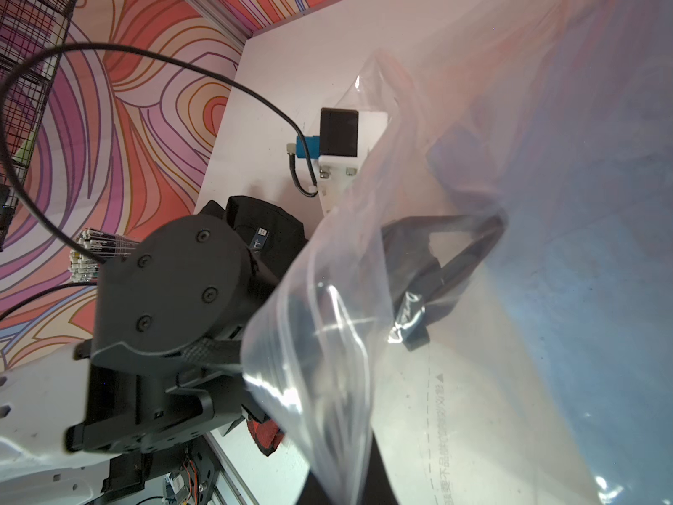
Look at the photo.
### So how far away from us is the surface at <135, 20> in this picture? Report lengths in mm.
Approx. 588 millimetres.

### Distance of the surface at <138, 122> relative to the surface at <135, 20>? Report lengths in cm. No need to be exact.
Approx. 18 centimetres.

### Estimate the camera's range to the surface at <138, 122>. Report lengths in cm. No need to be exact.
Approx. 63 centimetres.

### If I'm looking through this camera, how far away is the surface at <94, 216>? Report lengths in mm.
Approx. 611 millimetres.

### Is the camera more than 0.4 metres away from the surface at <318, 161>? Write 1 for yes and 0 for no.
0

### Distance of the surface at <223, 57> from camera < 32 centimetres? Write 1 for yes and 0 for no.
0

